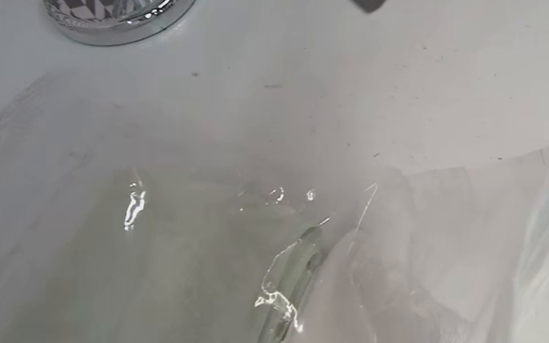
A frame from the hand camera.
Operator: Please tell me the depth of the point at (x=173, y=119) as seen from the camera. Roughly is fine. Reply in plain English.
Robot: The point at (x=173, y=119) has a depth from the camera of 18 in.
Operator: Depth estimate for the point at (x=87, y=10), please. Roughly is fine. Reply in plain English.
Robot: The range from the camera to the point at (x=87, y=10) is 21 in.
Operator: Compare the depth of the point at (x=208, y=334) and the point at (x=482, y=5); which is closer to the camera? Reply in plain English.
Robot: Of the point at (x=208, y=334) and the point at (x=482, y=5), the one in front from the camera's view is the point at (x=208, y=334).
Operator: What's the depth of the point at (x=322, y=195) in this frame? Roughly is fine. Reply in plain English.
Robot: The camera's distance to the point at (x=322, y=195) comes out to 15 in.
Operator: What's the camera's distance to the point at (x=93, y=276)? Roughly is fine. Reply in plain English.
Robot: The camera is separated from the point at (x=93, y=276) by 16 in.
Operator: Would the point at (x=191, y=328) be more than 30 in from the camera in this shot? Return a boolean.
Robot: False
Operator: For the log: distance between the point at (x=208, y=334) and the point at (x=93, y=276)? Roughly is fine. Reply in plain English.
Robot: The point at (x=93, y=276) lies at a distance from the point at (x=208, y=334) of about 4 in.
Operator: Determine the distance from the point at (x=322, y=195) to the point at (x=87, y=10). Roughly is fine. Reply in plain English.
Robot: The distance separating the point at (x=322, y=195) and the point at (x=87, y=10) is roughly 12 in.
